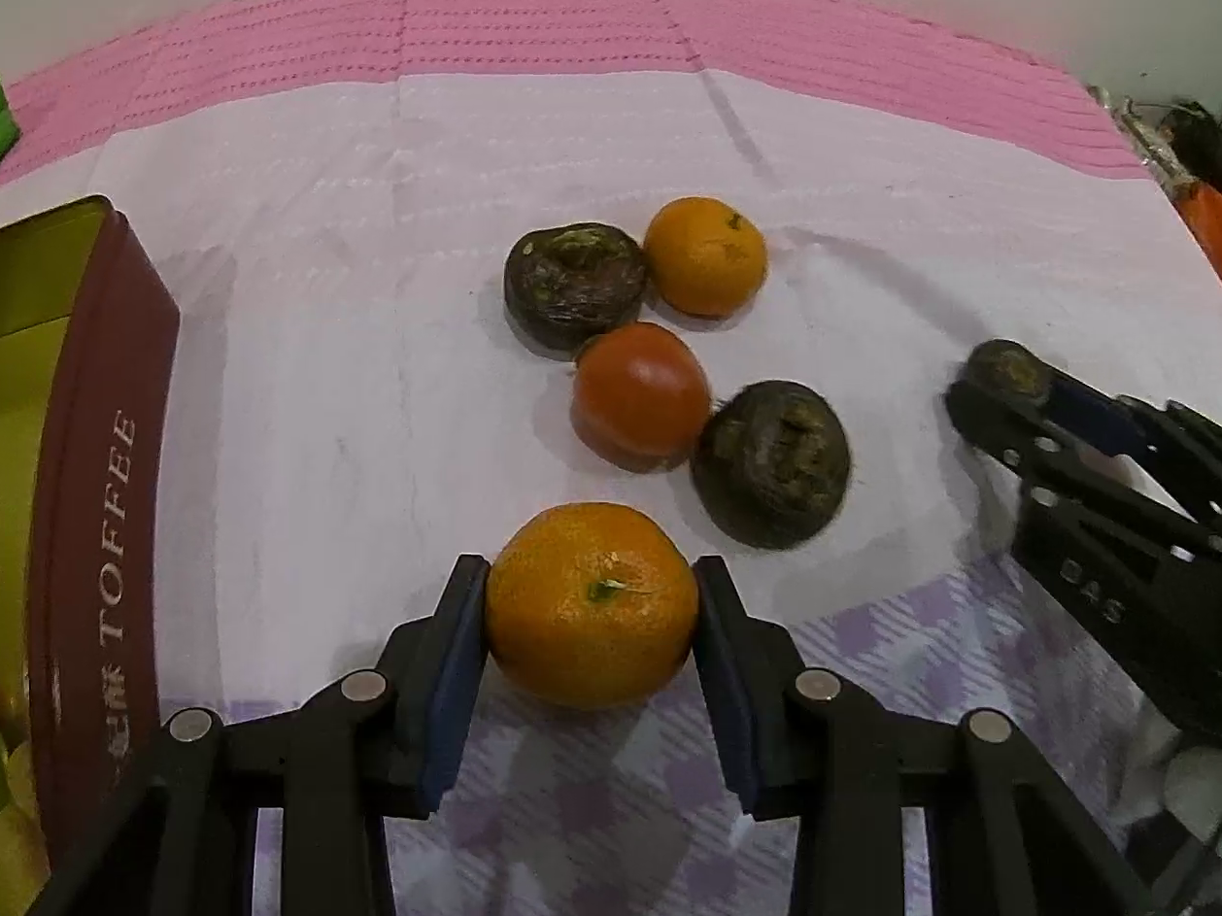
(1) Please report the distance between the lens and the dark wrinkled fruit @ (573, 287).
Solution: 15.7 cm
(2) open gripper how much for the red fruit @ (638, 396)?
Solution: 3.5 cm
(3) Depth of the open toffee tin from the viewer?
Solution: 11.1 cm
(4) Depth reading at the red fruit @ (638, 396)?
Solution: 13.9 cm
